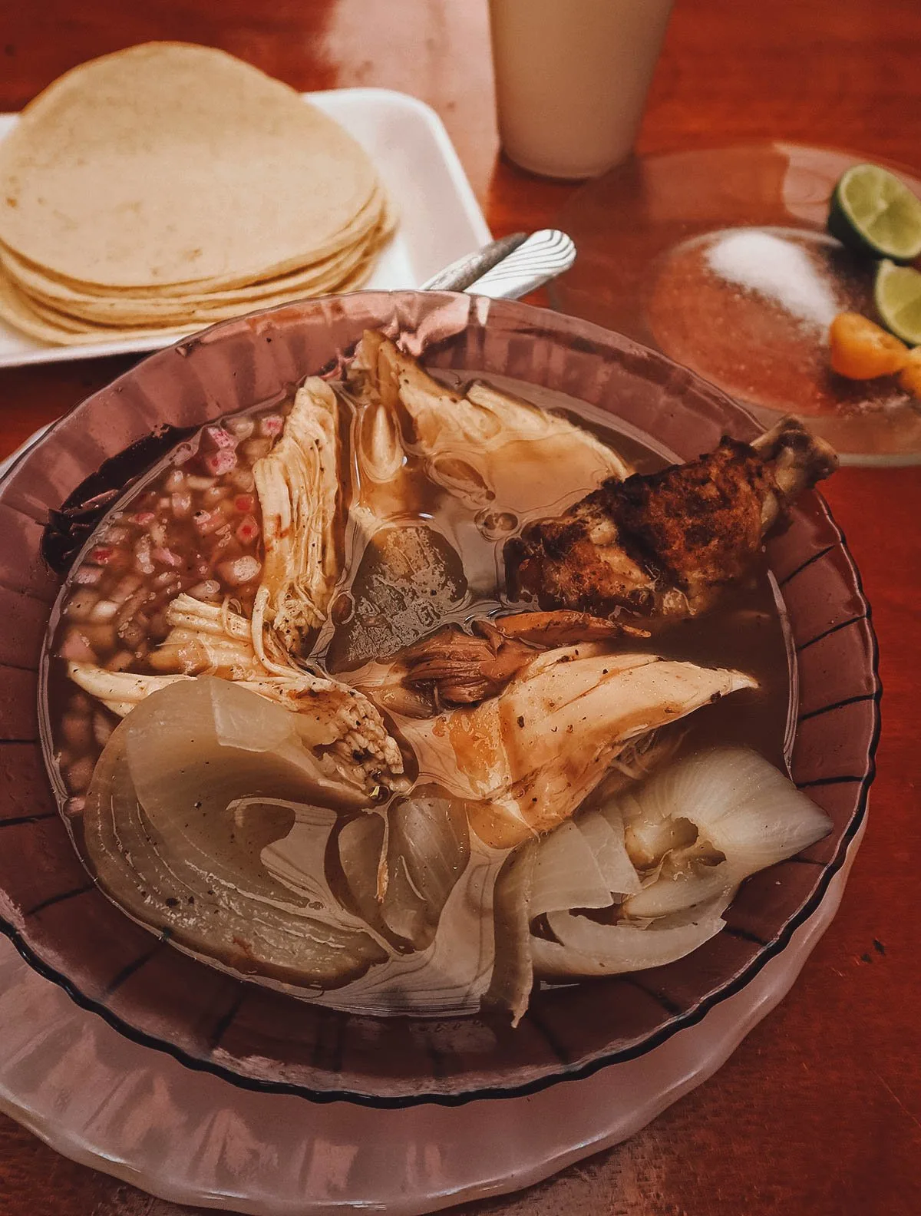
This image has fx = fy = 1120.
Report the point-to-point distance between the boiled onion slice at (225, 833) and the spoon handle at (508, 266). In m, please.
Answer: Roughly 0.248 m.
Tell me if pixel (857, 112) is nearer to the camera than 0.88 m. (Y/N)
Answer: Y.
Which object has the greater depth, the grilled chicken piece at (556, 735) or the spoon handle at (508, 266)?
Answer: The spoon handle.
The boiled onion slice at (225, 833) — depth (m)?
Answer: Roughly 0.266 m.
Compared with pixel (568, 174), is pixel (671, 781) farther from the camera? (Y/N)
Answer: N.
